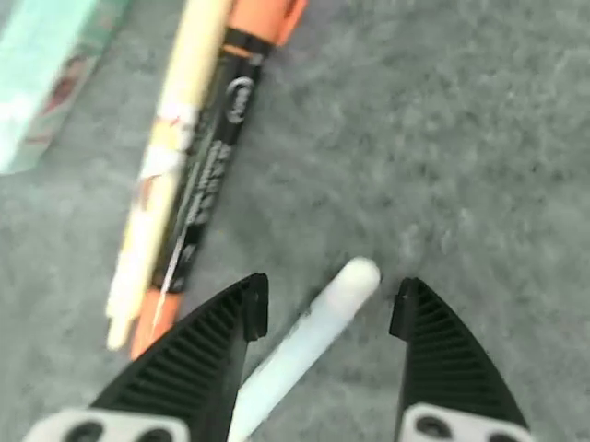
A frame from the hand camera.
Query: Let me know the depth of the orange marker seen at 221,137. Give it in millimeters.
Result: 119 millimeters.
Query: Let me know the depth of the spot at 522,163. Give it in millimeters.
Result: 118 millimeters.
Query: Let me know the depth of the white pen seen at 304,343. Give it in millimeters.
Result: 128 millimeters.
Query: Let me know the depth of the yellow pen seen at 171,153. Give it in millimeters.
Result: 119 millimeters.
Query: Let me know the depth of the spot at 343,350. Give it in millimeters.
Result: 133 millimeters.
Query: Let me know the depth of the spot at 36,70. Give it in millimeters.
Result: 110 millimeters.
